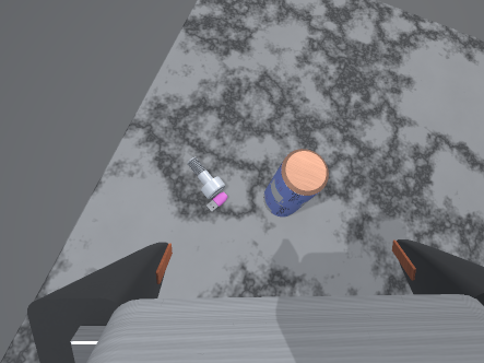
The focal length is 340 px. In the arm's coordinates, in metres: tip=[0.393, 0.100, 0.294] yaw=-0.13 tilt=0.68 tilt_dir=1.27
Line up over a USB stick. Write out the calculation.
USB stick: at (216, 201)
Spot straight below the gripper: (231, 272)
Offset right in the picture ≈ -0.023 m
Offset up in the picture ≈ 0.091 m
Picture right, in the arm's axes = (cos(yaw), sin(yaw)) = (cos(-0.13), sin(-0.13)) = (0.992, -0.130)
Picture up, in the arm's axes = (-sin(yaw), cos(yaw)) = (0.130, 0.992)
Move = offset right × picture right + offset up × picture up = -0.023 × (0.992, -0.130) + 0.091 × (0.130, 0.992) = (-0.011, 0.093) m
New position = tip + move = (0.393, 0.100) + (-0.011, 0.093) = (0.382, 0.193) m
Length of the move = √((-0.011)² + 0.093²) = 0.094 m
Lined up to begin with (within 0.02 m)? 0.094 ≥ 0.02, so no
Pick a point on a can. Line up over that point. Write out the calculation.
Can: at (295, 182)
Spot straight below the gripper: (231, 272)
Offset right in the picture ≈ 0.057 m
Offset up in the picture ≈ 0.086 m
Picture right, in the arm's axes = (cos(yaw), sin(yaw)) = (cos(-0.13), sin(-0.13)) = (0.992, -0.130)
Picture up, in the arm's axes = (-sin(yaw), cos(yaw)) = (0.130, 0.992)
Move = offset right × picture right + offset up × picture up = 0.057 × (0.992, -0.130) + 0.086 × (0.130, 0.992) = (0.068, 0.078) m
New position = tip + move = (0.393, 0.100) + (0.068, 0.078) = (0.461, 0.178) m
Length of the move = √(0.068² + 0.078²) = 0.103 m
Lined up to begin with (within 0.02 m)? 0.103 ≥ 0.02, so no
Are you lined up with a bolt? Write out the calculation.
Bolt: at (204, 178)
Spot straight below the gripper: (231, 272)
Offset right in the picture ≈ -0.040 m
Offset up in the picture ≈ 0.119 m
Picture right, in the arm's axes = (cos(yaw), sin(yaw)) = (cos(-0.13), sin(-0.13)) = (0.992, -0.130)
Picture up, in the arm's axes = (-sin(yaw), cos(yaw)) = (0.130, 0.992)
Move = offset right × picture right + offset up × picture up = -0.040 × (0.992, -0.130) + 0.119 × (0.130, 0.992) = (-0.024, 0.123) m
New position = tip + move = (0.393, 0.100) + (-0.024, 0.123) = (0.369, 0.223) m
Length of the move = √((-0.024)² + 0.123²) = 0.125 m
Lined up (within 0.02 m)? 0.125 ≥ 0.02, so no
